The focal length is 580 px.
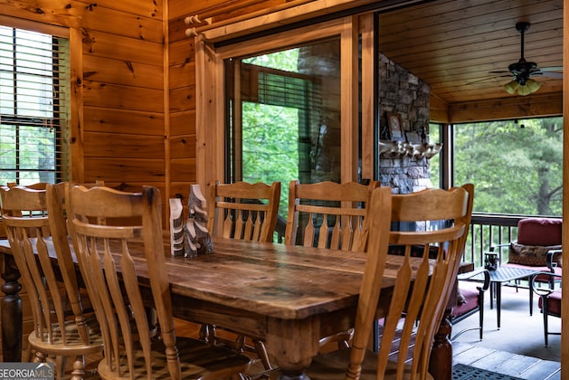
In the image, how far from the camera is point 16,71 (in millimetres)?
3748

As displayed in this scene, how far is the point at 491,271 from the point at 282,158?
2.38m

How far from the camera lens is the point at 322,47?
3.51 m

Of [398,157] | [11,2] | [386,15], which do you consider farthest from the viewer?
[398,157]

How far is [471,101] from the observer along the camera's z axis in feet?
25.9

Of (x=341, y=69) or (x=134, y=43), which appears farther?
(x=134, y=43)

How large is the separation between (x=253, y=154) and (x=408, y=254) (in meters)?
2.65

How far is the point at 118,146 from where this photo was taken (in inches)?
168

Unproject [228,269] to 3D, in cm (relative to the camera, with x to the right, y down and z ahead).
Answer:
(-19, 27, 198)

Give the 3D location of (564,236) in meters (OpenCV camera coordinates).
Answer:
(1.20, 0.20, 2.48)

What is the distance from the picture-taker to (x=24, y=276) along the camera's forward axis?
2271mm

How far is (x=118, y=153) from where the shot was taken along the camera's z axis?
4.27 m

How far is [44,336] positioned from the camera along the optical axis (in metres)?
2.24

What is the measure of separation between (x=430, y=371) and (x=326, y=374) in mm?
457

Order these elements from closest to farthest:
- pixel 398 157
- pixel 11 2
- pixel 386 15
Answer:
1. pixel 11 2
2. pixel 386 15
3. pixel 398 157

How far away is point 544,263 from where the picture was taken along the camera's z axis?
593 centimetres

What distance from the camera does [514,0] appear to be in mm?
4804

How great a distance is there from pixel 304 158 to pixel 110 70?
1.63 metres

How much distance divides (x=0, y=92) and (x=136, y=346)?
7.18ft

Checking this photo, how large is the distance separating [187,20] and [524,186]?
6.74 meters

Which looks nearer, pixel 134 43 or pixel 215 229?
pixel 215 229

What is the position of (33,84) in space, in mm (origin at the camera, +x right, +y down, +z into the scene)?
(-1667, -701, 3860)

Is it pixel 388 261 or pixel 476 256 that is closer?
pixel 388 261
